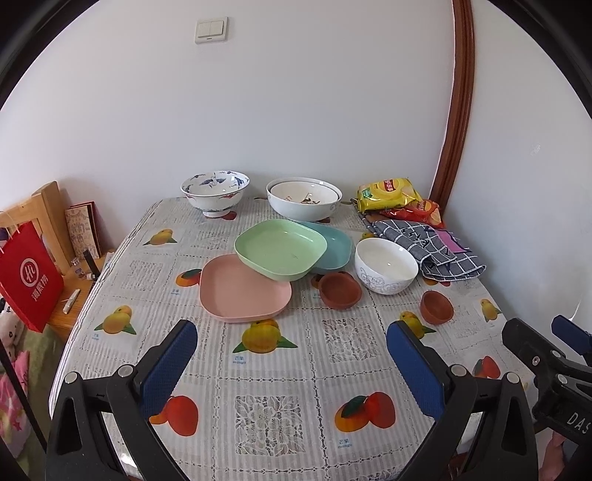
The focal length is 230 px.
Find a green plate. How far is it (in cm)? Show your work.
Location: (282, 249)
Edges: (244, 231), (313, 264)
Span in the image = √((313 − 244)² + (264 − 231)²) = 76 px
Real span ≈ 13.9 cm
Depth = focal length × real span / span in the image = 230 × 13.9 / 76 = 42.1 cm
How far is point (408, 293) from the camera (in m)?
0.401
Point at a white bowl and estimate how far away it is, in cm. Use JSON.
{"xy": [385, 268], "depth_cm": 41.9}
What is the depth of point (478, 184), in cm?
53.3
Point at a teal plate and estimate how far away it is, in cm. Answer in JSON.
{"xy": [340, 246], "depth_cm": 47.9}
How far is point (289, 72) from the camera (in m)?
0.475
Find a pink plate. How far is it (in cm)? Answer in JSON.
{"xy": [235, 293], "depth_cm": 36.4}
